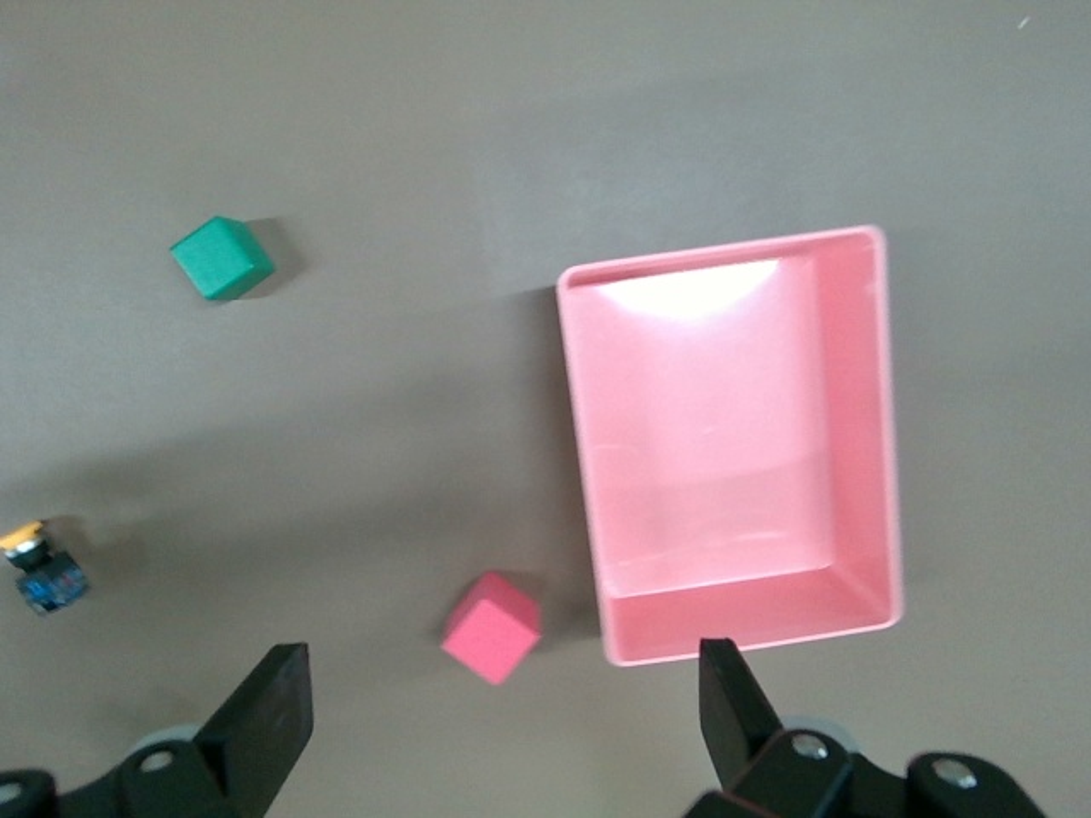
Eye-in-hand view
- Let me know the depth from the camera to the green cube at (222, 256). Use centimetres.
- Looks like 51.5 cm.
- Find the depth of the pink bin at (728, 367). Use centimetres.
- The pink bin at (728, 367) sits about 58.7 cm away.
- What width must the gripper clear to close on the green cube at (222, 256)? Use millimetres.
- Close to 59 mm.
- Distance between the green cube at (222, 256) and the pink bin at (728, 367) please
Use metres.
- It comes to 0.430 m.
